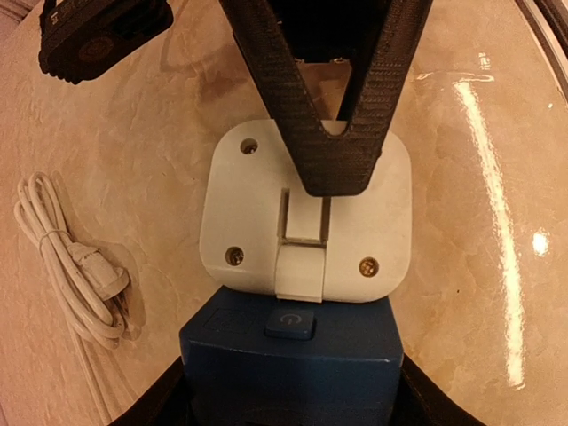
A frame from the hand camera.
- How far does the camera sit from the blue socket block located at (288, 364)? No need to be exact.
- Roughly 7cm.
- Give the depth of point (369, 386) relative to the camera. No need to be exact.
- Roughly 7cm.
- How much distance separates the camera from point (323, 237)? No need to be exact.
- Roughly 9cm.
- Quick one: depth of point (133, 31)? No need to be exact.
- Roughly 10cm.
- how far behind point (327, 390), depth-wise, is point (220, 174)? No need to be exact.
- Roughly 3cm.
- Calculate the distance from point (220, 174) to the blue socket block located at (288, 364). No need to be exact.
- Roughly 6cm.
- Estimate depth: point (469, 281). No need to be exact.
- Roughly 13cm.
